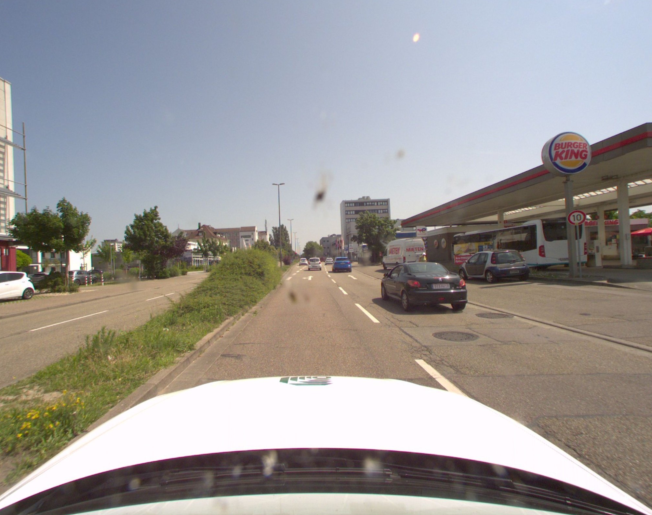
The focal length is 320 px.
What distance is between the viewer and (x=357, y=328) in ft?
22.4

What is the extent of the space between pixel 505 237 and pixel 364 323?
73.0 ft

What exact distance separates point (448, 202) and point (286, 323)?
25.4 meters

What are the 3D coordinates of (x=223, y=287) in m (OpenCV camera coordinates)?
(-2.94, 0.84, 8.79)

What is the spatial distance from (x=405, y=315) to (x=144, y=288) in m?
19.4

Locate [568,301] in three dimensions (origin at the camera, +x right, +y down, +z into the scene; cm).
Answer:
(658, 120, 922)

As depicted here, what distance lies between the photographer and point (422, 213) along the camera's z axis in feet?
115

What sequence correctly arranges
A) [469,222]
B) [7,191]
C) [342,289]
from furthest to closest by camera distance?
[469,222] > [7,191] > [342,289]

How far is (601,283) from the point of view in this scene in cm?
1184

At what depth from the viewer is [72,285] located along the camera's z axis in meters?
19.0

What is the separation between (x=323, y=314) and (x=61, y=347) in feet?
18.7

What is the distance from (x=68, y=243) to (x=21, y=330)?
1297 centimetres

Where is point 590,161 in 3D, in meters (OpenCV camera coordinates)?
(11.09, -4.00, 14.30)

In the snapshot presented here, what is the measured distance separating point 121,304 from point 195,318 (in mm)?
8649

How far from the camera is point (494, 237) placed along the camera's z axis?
25.4 metres

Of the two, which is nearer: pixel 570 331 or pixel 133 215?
pixel 570 331

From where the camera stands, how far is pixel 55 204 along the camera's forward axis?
17591mm

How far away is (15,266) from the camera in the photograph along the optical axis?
19975 mm

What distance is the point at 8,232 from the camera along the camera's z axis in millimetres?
19494

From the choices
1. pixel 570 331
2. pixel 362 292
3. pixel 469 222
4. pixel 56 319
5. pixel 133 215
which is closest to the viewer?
pixel 570 331

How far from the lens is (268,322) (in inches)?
294

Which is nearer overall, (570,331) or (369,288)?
(570,331)

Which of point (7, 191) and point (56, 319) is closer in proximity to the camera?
point (56, 319)
